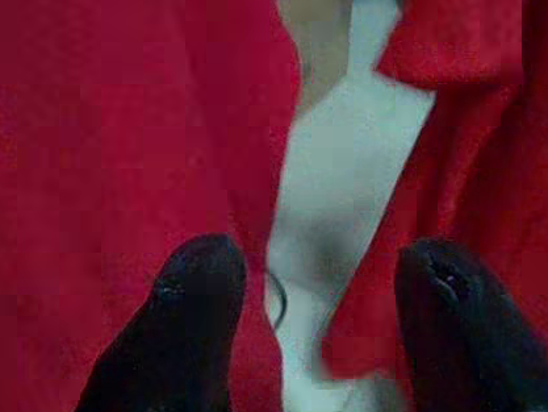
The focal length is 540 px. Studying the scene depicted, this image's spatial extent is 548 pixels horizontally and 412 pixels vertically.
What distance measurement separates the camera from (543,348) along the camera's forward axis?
0.066 metres

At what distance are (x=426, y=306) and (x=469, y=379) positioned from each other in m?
0.018

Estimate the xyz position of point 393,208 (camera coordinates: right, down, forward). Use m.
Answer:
(0.120, 0.003, 0.546)

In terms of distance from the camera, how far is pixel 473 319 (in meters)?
0.071

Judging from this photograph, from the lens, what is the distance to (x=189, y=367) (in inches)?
2.65

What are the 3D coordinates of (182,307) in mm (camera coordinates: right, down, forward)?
(-13, 14, 77)

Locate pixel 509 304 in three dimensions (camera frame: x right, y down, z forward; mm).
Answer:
(32, 13, 73)

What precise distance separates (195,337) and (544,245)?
35.1 cm

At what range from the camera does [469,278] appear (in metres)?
0.078

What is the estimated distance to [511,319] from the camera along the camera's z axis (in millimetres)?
70

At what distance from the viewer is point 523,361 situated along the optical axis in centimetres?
6.4

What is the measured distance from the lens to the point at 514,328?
0.224 feet

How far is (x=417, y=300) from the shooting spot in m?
0.089

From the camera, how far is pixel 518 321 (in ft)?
0.228
